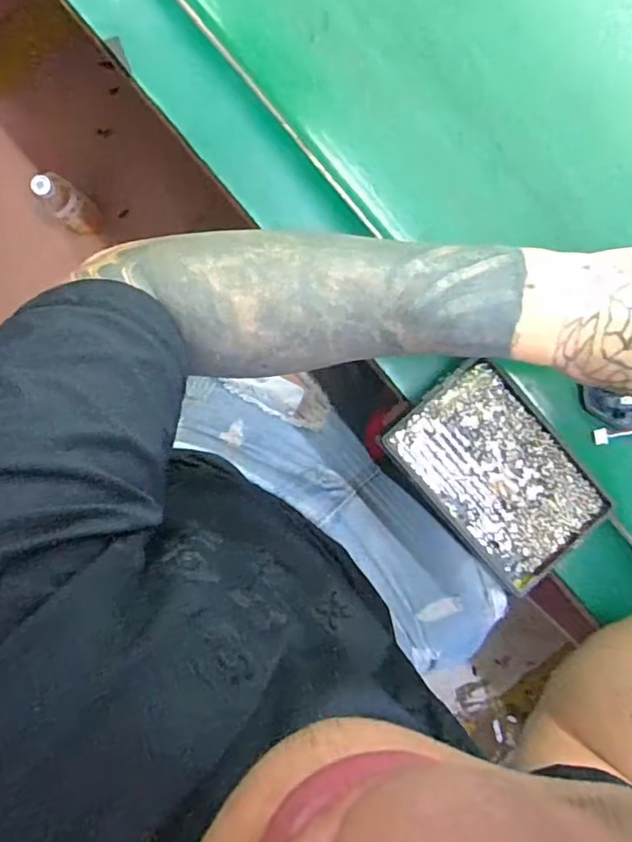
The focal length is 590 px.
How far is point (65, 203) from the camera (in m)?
0.960
